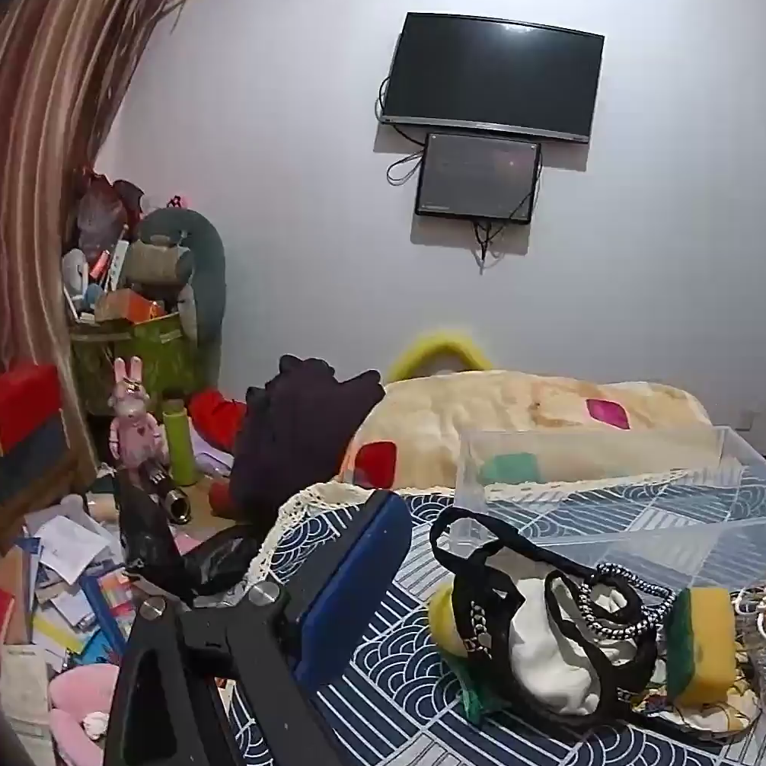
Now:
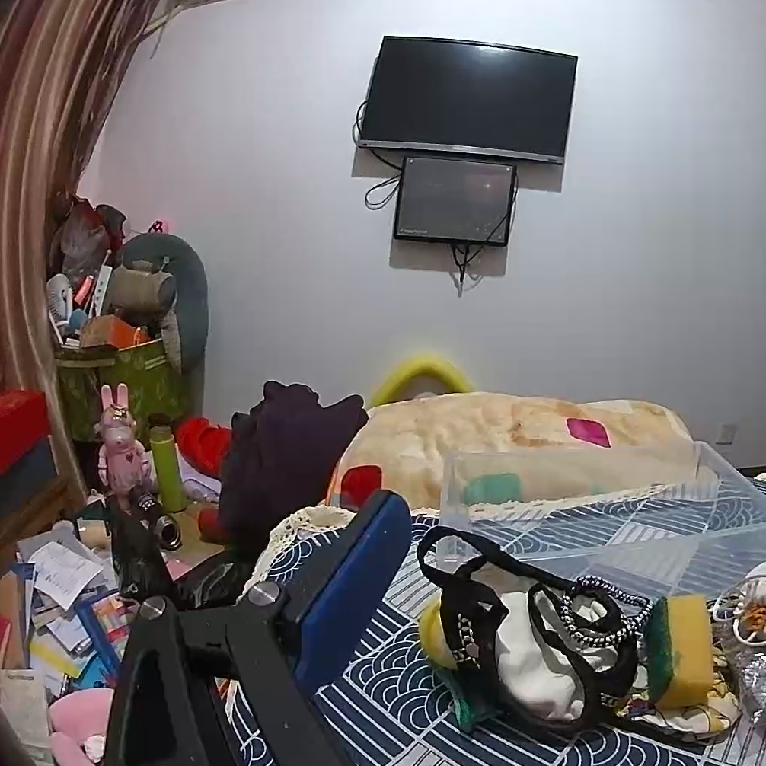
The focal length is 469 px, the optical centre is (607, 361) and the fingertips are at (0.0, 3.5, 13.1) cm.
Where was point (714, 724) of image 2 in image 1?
[733, 723]
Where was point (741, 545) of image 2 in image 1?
[764, 535]
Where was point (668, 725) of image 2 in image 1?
[685, 723]
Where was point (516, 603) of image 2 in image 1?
[532, 590]
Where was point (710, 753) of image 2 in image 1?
[726, 753]
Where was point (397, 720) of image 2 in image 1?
[402, 709]
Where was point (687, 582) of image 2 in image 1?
[709, 572]
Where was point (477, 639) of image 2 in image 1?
[490, 628]
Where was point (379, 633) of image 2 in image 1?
[387, 617]
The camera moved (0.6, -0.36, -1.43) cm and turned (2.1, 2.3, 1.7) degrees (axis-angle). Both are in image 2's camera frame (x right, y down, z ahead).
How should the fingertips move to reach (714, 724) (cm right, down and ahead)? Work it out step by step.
In image 1: (733, 723)
Lens distortion: noticeable, but triangulation still works here
With the camera's turn undone = (733, 723) rotated by (-2.1, -2.3, -1.7) degrees = (727, 743)
Shift in y = 743 - 724 = 19 px
Pixels from centre = 743 - 361 = 382 px
Depth = (focal length × move down - pixels from centre × move ahead) / shift = (469 × (-0.36) - 382 × (-1.43)) / 19 = (-168.84 - (-546.26)) / 19 = 377.42 / 19 = 19.9 cm
Right of the camera ≈ 6.0 cm
Down from the camera ≈ 20.4 cm
From the fingertips = (right, down, depth) - fingertips = (6.0, 20.4, 19.9) - (0.0, 3.5, 13.1) = (6.0, 16.9, 6.8) cm
Would closing now pinch that exact spot? no
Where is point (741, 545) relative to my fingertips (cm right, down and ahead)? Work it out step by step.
In image 1: (764, 535)
Lens distortion: too large to triangulate
Estimated depth ≈ 31.9 cm
Right of the camera ≈ 10.0 cm
Down from the camera ≈ 13.7 cm
From the fingertips = (right, down, depth) - fingertips = (10.0, 13.7, 31.9) - (0.0, 3.5, 13.1) = (10.0, 10.2, 18.8) cm
Would closing now pinch that exact spot? no
